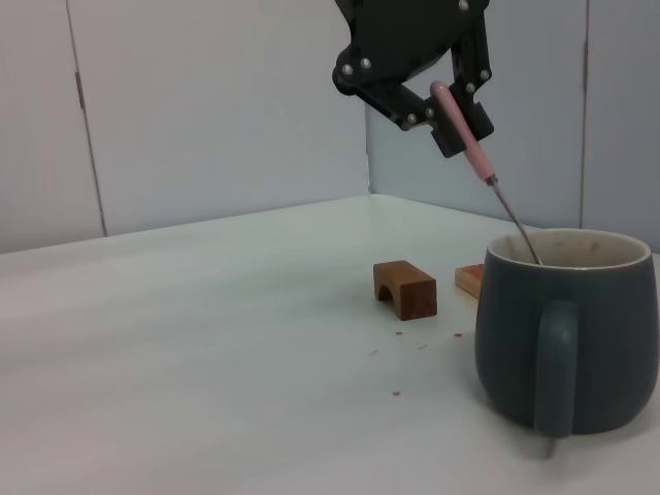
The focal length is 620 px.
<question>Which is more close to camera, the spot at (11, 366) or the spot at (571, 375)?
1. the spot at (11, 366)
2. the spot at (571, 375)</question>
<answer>2. the spot at (571, 375)</answer>
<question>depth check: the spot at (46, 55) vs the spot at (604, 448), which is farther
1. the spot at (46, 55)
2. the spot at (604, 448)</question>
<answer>1. the spot at (46, 55)</answer>
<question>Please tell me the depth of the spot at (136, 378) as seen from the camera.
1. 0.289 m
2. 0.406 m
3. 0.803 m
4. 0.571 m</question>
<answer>2. 0.406 m</answer>
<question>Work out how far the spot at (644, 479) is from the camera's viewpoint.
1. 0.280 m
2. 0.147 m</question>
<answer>1. 0.280 m</answer>
